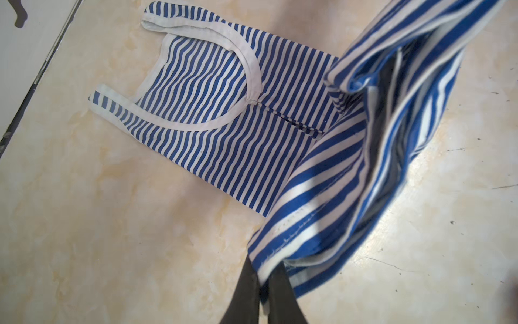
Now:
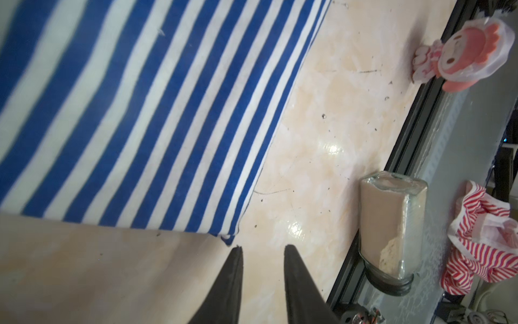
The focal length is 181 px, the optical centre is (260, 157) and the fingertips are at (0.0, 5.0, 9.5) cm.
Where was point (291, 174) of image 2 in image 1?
[424, 261]
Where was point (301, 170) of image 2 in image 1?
[434, 260]
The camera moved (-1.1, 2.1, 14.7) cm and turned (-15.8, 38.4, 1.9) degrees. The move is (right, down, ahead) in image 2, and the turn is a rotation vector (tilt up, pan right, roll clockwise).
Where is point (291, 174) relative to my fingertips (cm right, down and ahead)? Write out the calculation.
Same point in image 1: (424, 261)
Lens distortion: small
With the camera's turn undone = (424, 261) rotated by (15.8, -38.4, -1.9) degrees = (268, 182)
Parallax in x = 268 − 291 = -23 px
Pixels from centre = 268 − 260 = 8 px
Depth = (focal length × move right − pixels from centre × move ahead) / parallax = (181 × (-1.1) − 8 × 14.7) / (-23) = (-199.1 − 117.6) / (-23) = -316.7 / (-23) = 13.8 cm
Right of the camera = (x − centre x) × depth / focal length = (291 − 260) × 13.8 / 181 = 2.4 cm
Down from the camera = (y − centre y) × depth / focal length = (174 − 157) × 13.8 / 181 = 1.3 cm
Offset = (right, down, depth) − fingertips = (2.4, 1.3, 13.8) − (0.0, 5.0, 9.5) = (2.4, -3.7, 4.3) cm
If I closed now, would that point be between the fingertips? no
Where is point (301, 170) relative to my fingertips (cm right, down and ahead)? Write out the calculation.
Same point in image 1: (434, 260)
Lens distortion: small
With the camera's turn undone = (434, 260) rotated by (15.8, -38.4, -1.9) degrees = (273, 180)
Parallax in x = 273 − 301 = -28 px
Pixels from centre = 273 − 260 = 13 px
Depth = (focal length × move right − pixels from centre × move ahead) / parallax = (181 × (-1.1) − 13 × 14.7) / (-28) = (-199.1 − 191.1) / (-28) = -390.2 / (-28) = 13.9 cm
Right of the camera = (x − centre x) × depth / focal length = (301 − 260) × 13.9 / 181 = 3.1 cm
Down from the camera = (y − centre y) × depth / focal length = (170 − 157) × 13.9 / 181 = 1.0 cm
Offset = (right, down, depth) − fingertips = (3.1, 1.0, 13.9) − (0.0, 5.0, 9.5) = (3.1, -4.0, 4.4) cm
If I closed now, would that point be between the fingertips? no
